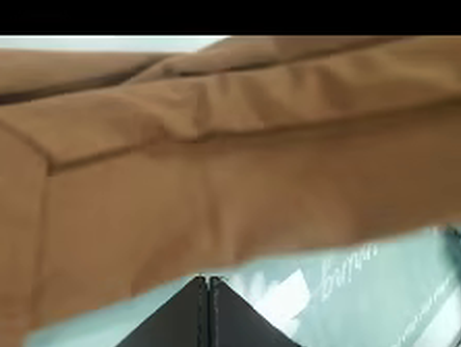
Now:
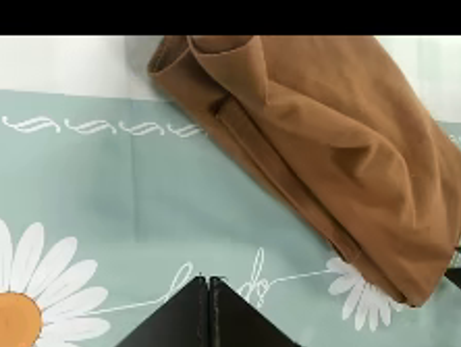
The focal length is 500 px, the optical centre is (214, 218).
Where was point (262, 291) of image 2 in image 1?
out of view
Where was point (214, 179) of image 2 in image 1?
out of view
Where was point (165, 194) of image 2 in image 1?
out of view
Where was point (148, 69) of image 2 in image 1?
out of view
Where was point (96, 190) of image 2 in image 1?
out of view
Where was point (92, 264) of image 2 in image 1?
out of view
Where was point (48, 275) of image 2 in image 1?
out of view
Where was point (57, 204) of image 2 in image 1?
out of view
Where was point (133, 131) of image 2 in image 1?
out of view
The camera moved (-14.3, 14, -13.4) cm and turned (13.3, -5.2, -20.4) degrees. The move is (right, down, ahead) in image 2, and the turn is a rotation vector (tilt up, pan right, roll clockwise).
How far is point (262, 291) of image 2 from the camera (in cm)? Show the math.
In image 1: out of view, so can't triangulate
Depth by eye ≈ 37.7 cm
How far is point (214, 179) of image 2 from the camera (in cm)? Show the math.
In image 1: out of view, so can't triangulate
Depth by eye ≈ 35.5 cm
